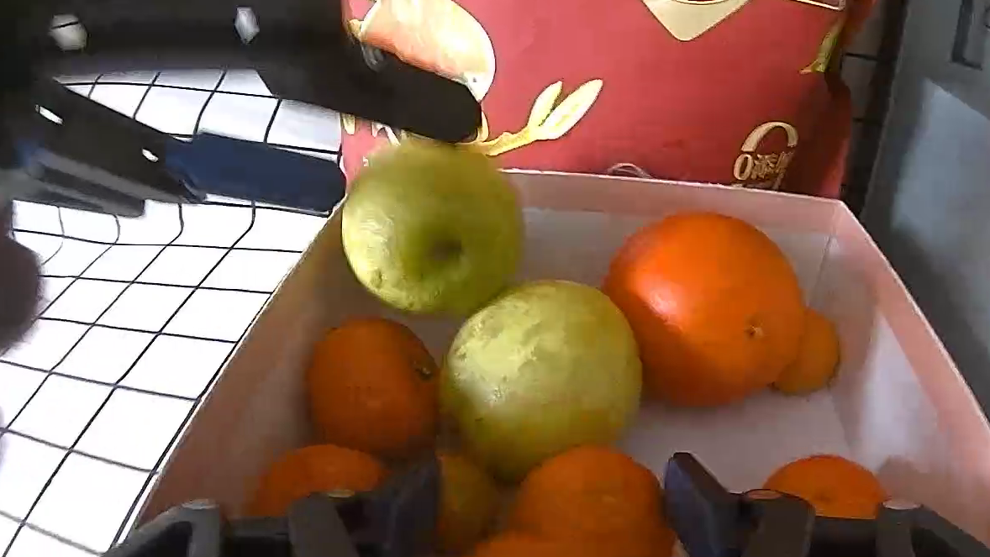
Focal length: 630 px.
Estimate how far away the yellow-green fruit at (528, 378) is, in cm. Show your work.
Real size ≈ 5.9 cm
Edge pixels: (447, 412), (632, 336)
Size in the image = sqrt((632 - 447)^2 + (412 - 336)^2) = 200 px
Depth = focal length * real size / size in the image = 630 * 5.9 / 200 = 18.6 cm
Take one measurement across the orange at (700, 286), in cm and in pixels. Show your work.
Real size ≈ 6.4 cm
Edge pixels: (670, 216), (747, 394)
Size in the image = sqrt((747 - 670)^2 + (394 - 216)^2) = 194 px
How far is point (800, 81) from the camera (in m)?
0.21
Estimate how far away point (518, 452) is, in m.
0.17
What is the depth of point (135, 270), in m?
0.29
